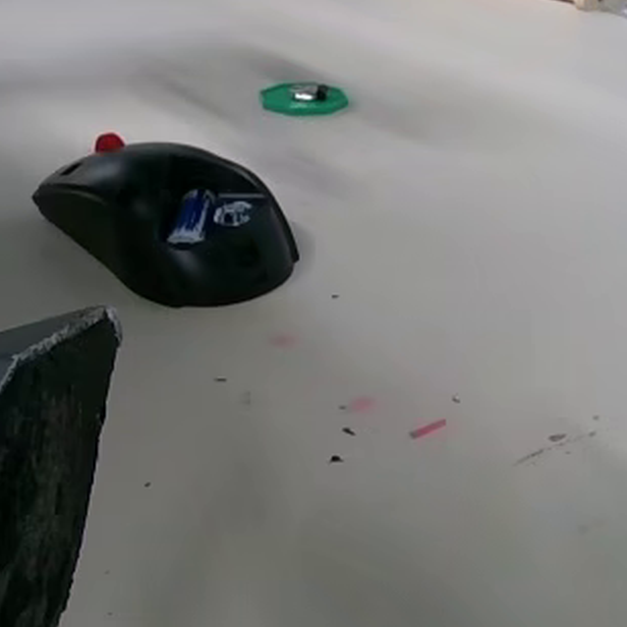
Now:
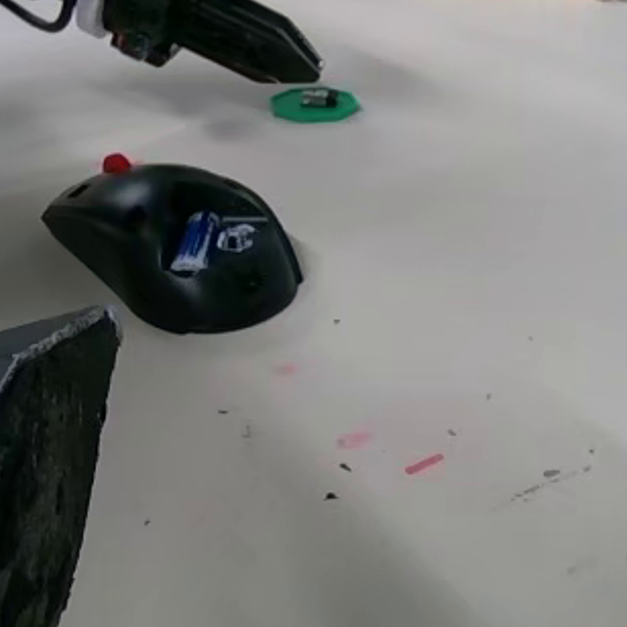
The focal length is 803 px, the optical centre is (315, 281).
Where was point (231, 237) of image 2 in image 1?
[227, 213]
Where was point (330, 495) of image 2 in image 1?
[335, 458]
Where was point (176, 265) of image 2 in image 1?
[172, 238]
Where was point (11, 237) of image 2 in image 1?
[0, 220]
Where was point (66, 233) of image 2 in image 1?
[57, 211]
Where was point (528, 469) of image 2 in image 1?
[532, 433]
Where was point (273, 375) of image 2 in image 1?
[272, 346]
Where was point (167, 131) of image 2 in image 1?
[158, 120]
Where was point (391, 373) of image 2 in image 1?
[391, 345]
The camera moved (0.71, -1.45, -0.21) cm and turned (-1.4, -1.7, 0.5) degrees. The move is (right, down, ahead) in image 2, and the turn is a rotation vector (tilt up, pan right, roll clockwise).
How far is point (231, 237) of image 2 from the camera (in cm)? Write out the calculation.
Match in image 1: (227, 213)
Lens distortion: small
With the camera's turn undone = (227, 213) rotated by (1.4, 1.7, -0.5) degrees = (250, 194)
Disparity in y = 194 − 237 = -43 px
Pixels from centre = 194 − 281 = -87 px
Depth = (focal length × move down − pixels from centre × move ahead) / disparity = (803 × (-1.45) − (-87) × (-0.21)) / (-43) = (-1164.35 − 18.27) / (-43) = -1182.62 / (-43) = 27.5 cm
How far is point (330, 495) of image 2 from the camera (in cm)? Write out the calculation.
Match in image 1: (335, 458)
Lens distortion: small
With the camera's turn undone = (335, 458) rotated by (1.4, 1.7, -0.5) degrees = (360, 437)
Disparity in y = 437 − 495 = -58 px
Pixels from centre = 437 − 281 = 156 px
Depth = (focal length × move down − pixels from centre × move ahead) / disparity = (803 × (-1.45) − 156 × (-0.21)) / (-58) = (-1164.35 − (-32.76)) / (-58) = -1131.59 / (-58) = 19.5 cm
